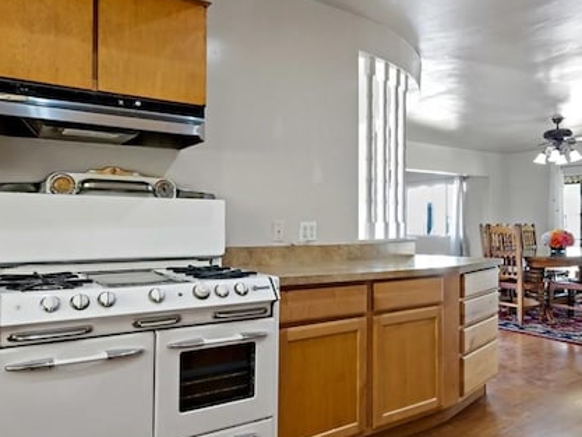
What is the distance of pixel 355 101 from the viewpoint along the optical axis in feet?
10.4

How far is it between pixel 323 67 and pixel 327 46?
13 cm

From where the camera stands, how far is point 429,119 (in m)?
5.96

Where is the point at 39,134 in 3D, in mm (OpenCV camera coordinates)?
(-1011, -337, 2139)

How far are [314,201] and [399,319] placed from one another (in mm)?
884

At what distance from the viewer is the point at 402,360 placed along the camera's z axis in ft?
7.96

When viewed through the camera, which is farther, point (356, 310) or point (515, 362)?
point (515, 362)

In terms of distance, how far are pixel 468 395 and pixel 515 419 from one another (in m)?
0.29

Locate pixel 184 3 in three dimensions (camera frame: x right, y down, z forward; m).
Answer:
(-0.44, -0.91, 2.22)

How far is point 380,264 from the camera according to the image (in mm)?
2702

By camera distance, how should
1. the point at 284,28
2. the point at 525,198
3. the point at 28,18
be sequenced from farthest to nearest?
the point at 525,198 → the point at 284,28 → the point at 28,18

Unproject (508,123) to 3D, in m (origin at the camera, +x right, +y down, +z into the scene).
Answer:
(2.66, -1.16, 6.12)

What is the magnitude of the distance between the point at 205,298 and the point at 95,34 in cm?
111

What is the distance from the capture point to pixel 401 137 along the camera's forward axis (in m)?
3.62

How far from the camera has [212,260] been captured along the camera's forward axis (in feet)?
7.72

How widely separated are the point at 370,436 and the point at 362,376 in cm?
36

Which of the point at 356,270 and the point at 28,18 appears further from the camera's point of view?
the point at 356,270

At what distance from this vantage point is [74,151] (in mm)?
2283

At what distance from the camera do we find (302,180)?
115 inches

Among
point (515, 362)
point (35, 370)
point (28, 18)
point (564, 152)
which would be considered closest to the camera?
point (35, 370)

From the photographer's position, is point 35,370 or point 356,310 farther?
point 356,310

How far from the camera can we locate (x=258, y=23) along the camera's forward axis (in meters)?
2.78

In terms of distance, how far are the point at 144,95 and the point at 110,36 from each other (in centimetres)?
25
